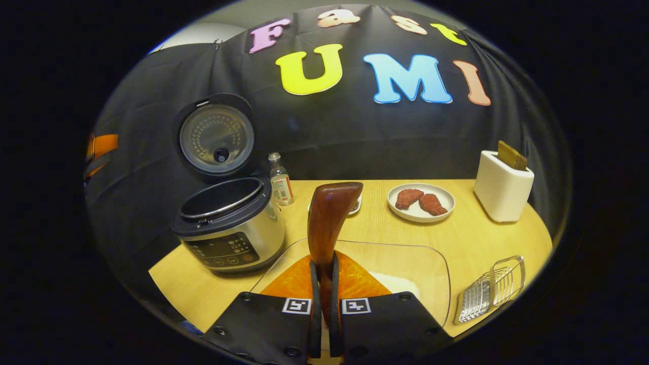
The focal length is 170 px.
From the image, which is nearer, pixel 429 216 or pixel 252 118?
pixel 252 118

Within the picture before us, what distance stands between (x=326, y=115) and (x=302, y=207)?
1.482ft

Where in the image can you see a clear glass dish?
(431, 263)

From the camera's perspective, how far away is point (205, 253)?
0.205 m

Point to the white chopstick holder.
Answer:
(502, 185)

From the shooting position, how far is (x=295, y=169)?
2.592 feet

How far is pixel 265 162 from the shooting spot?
2.613 feet

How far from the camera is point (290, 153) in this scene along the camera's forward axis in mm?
758

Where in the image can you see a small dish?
(356, 207)

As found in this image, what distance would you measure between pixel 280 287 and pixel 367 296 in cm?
5.4

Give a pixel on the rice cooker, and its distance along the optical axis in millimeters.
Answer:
(230, 223), 205 millimeters

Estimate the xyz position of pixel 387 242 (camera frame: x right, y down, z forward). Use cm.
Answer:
(13.7, 14.4, 32.4)

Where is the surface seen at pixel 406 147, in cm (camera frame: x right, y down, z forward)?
(35.2, -18.9, 63.6)

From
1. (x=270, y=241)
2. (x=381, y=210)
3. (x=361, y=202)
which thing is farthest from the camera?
(x=361, y=202)

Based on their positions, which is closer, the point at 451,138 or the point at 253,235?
the point at 253,235

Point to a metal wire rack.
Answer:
(489, 289)

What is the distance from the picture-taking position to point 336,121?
2.148 ft

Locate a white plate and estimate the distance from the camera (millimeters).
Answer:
[421, 217], 348 millimeters

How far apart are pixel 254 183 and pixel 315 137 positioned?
18.04 inches

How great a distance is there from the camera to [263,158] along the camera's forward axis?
2.601 ft

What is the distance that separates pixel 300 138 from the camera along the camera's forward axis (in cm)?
71.6

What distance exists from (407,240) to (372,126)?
53.0 cm

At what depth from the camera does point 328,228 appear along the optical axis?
0.321 ft
